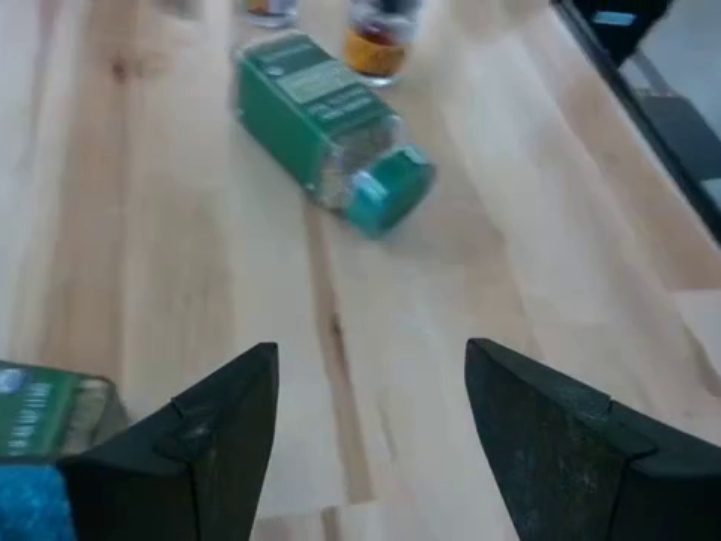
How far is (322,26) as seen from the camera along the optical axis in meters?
0.318

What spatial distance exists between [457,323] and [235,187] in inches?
4.81

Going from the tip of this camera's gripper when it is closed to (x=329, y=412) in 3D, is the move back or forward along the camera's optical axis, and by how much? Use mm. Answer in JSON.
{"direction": "forward", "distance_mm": 76}

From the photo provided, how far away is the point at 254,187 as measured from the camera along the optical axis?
0.234m

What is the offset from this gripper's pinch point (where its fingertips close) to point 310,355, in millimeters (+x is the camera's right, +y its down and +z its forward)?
(-22, 14, 86)

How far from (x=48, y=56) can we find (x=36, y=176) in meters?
0.086

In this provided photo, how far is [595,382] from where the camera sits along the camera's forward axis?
0.730 feet

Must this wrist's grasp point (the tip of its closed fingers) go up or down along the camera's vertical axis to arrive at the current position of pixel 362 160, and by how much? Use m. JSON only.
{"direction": "up", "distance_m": 0.070}

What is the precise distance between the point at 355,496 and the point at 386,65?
23.2cm

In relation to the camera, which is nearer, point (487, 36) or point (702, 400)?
point (702, 400)

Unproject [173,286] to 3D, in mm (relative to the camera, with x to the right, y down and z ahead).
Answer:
(-78, 7, 197)

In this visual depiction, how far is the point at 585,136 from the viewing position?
31.9 cm

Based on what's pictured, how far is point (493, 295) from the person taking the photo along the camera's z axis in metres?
0.234

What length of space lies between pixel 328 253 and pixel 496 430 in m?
0.144

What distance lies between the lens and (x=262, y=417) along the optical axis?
0.085 metres

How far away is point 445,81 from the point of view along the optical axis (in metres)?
0.316

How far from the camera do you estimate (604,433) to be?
6.5cm

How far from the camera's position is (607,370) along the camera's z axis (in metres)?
0.227

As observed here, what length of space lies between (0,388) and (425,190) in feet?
0.604

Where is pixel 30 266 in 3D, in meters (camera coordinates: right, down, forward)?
(-0.133, -0.002, 0.186)

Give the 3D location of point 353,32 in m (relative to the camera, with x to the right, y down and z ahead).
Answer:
(-0.004, -0.136, 0.278)

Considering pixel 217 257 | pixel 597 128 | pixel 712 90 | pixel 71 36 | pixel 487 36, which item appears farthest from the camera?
pixel 712 90

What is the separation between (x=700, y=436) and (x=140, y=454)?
245 mm

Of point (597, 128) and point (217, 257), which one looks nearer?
point (217, 257)

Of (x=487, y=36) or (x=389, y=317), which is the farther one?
(x=487, y=36)

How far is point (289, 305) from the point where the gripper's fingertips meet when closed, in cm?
10.1

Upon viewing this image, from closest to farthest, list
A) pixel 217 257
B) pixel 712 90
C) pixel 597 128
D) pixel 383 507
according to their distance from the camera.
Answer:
pixel 383 507, pixel 217 257, pixel 597 128, pixel 712 90
